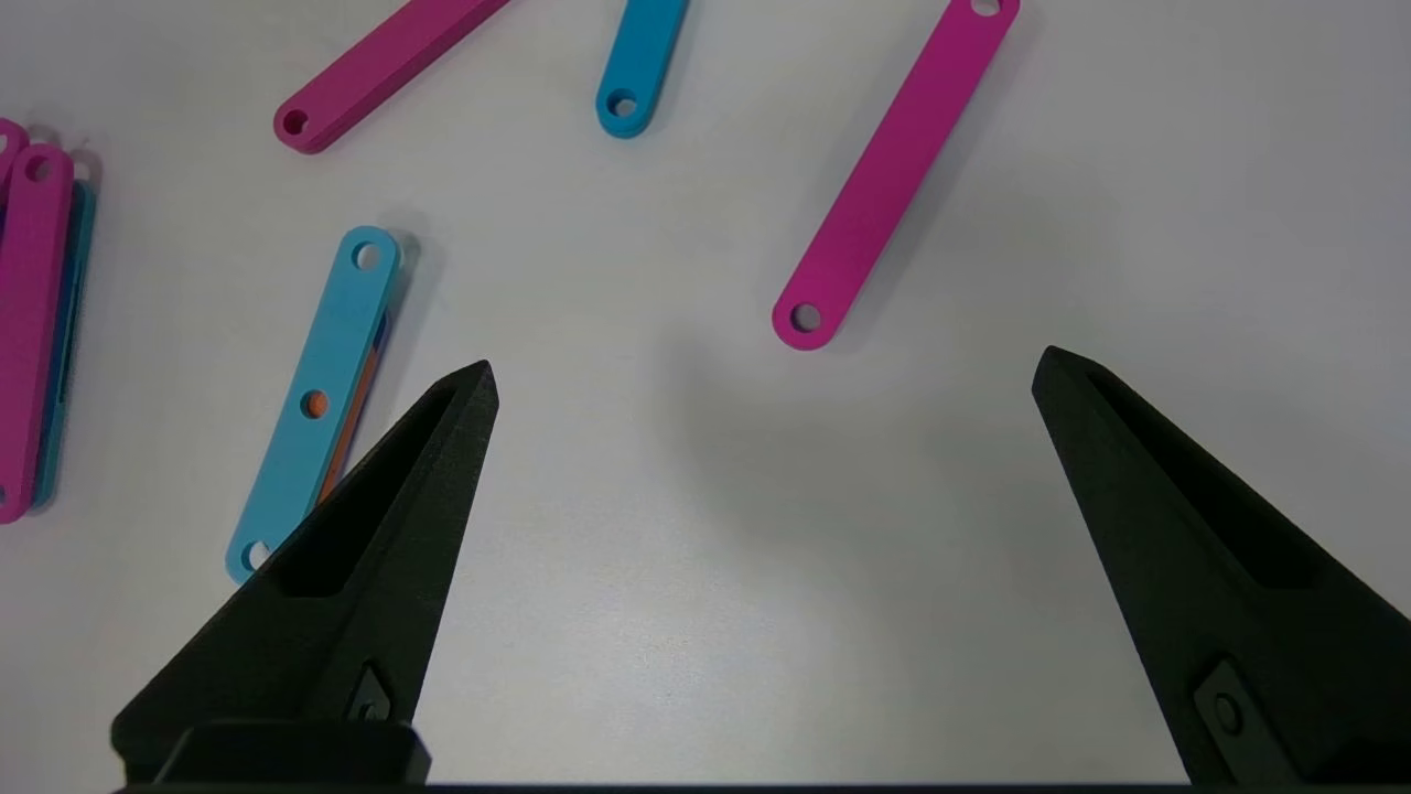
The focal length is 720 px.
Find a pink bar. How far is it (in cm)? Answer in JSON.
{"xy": [928, 106], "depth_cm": 21.5}
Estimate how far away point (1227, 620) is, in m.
0.08
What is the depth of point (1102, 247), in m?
0.22
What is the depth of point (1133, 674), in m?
0.20
